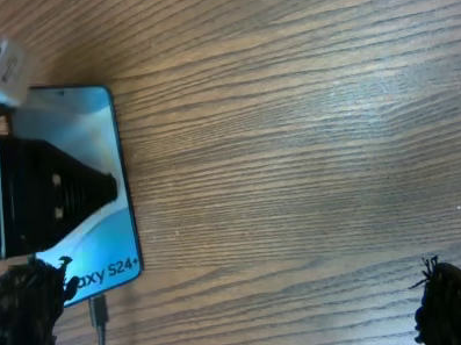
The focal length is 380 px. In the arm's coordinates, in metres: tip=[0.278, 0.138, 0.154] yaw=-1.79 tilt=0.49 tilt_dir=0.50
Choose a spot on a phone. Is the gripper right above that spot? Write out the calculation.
Phone: pixel (65, 115)
Going straight down, the gripper lands at: (329, 180)
Gap right in the image ≈ -0.192 m
Gap up in the image ≈ 0.042 m
Image right, in the arm's axes = (cos(yaw), sin(yaw)) = (cos(-1.79), sin(-1.79)) = (-0.217, -0.976)
Image up, in the arm's axes = (-sin(yaw), cos(yaw)) = (0.976, -0.217)
Move = gap right × image right + gap up × image up = -0.192 × (-0.217, -0.976) + 0.042 × (0.976, -0.217) = (0.083, 0.178) m
New position = tip + move = (0.278, 0.138) + (0.083, 0.178) = (0.361, 0.316) m
Distance to move = √(0.083² + 0.178²) = 0.196 m
Lined up (within 0.02 m)? 0.196 ≥ 0.02, so no
